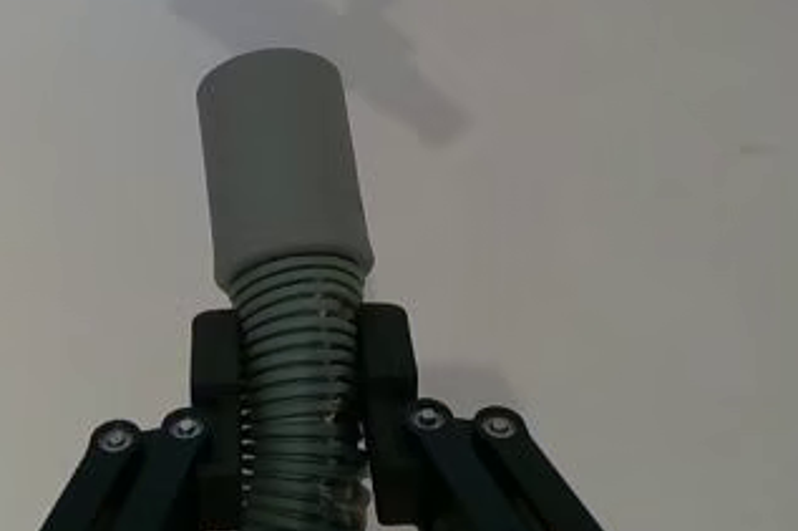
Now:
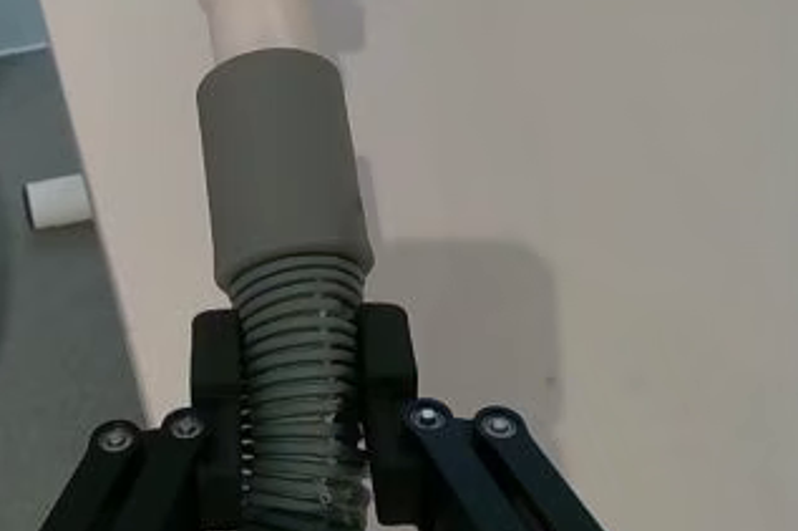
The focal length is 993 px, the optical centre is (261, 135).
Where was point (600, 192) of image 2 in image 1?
hidden
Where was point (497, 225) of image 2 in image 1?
hidden
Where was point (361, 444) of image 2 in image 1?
on the gripper
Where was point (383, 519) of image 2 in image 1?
on the gripper
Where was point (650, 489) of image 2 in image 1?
out of view
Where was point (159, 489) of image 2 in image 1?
on the gripper
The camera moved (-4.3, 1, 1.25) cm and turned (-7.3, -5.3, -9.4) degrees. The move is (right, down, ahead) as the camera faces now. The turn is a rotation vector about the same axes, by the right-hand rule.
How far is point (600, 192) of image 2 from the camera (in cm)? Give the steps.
Match in image 1: hidden, so can't triangulate
Depth by eye ≈ 31.4 cm
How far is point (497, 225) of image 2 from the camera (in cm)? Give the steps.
Match in image 1: hidden, so can't triangulate
Depth by eye ≈ 30.6 cm
